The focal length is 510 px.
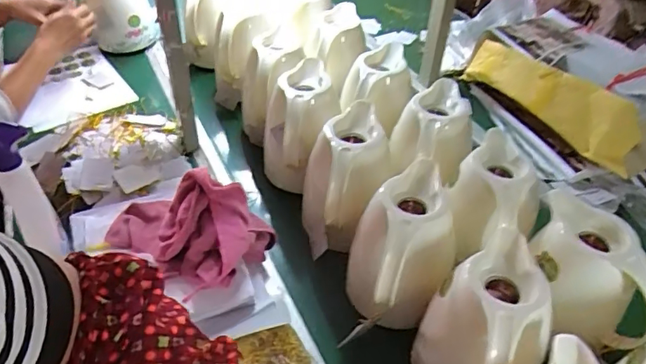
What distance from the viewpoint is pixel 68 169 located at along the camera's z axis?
84.4cm

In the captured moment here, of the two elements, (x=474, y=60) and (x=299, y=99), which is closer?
(x=299, y=99)

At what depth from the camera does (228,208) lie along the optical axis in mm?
639

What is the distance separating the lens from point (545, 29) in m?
1.03

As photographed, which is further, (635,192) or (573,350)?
(635,192)

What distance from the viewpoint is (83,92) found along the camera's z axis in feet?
3.45

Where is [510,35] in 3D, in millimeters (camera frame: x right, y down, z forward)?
(382, -299, 1027)

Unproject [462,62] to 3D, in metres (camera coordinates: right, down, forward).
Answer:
(0.331, -0.283, 1.198)

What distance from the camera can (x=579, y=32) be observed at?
3.292ft

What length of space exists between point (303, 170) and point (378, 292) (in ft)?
0.83

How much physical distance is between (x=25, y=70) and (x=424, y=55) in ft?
2.86

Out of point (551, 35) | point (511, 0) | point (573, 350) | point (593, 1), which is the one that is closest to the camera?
point (573, 350)

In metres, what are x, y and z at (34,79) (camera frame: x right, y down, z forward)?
(-0.627, -0.224, 1.094)

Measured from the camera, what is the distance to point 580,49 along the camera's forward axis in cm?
97.6

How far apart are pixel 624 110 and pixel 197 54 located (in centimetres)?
82.0

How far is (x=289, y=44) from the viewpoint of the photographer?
87.9 centimetres

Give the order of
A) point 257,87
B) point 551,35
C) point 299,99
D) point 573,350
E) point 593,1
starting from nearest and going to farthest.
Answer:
point 573,350, point 299,99, point 257,87, point 551,35, point 593,1

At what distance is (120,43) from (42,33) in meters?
0.15

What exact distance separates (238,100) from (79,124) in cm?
30.1

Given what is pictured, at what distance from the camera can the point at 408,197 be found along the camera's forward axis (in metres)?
0.69

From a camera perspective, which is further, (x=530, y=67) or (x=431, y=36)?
(x=431, y=36)

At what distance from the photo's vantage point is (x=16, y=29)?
1.09m

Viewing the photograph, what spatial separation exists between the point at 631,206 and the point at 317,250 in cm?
58.8
